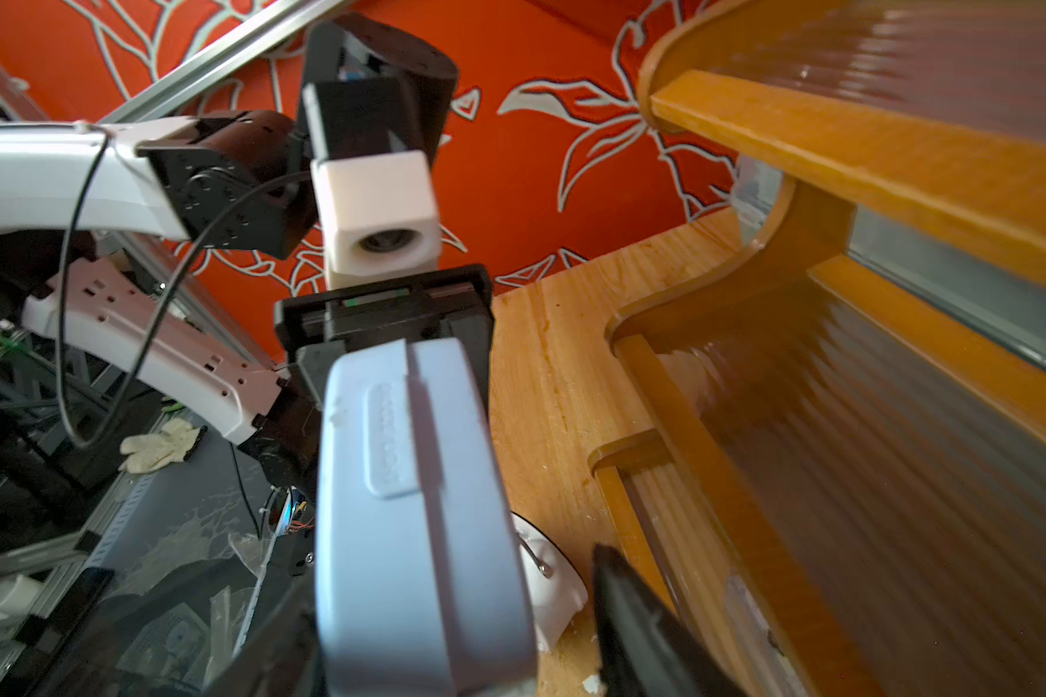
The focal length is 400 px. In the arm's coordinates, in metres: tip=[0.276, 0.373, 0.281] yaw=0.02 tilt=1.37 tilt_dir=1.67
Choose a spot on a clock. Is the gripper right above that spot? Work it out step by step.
Clock: at (422, 522)
Where the gripper would land: (471, 571)
Error right in the image ≈ -0.003 m
Error up in the image ≈ 0.000 m
Image right, in the arm's axes = (cos(yaw), sin(yaw)) = (cos(0.02), sin(0.02)) = (1.000, 0.020)
Image up, in the arm's axes = (-sin(yaw), cos(yaw)) = (-0.020, 1.000)
Move = error right · image right + error up · image up = -0.003 · (1.000, 0.020) + 0.000 · (-0.020, 1.000) = (-0.003, 0.000) m
New position = tip + move = (0.276, 0.373) + (-0.003, 0.000) = (0.273, 0.373) m
Length of the move = √((-0.003)² + 0.000²) = 0.003 m
Lined up (within 0.02 m)? 0.003 < 0.02, so yes
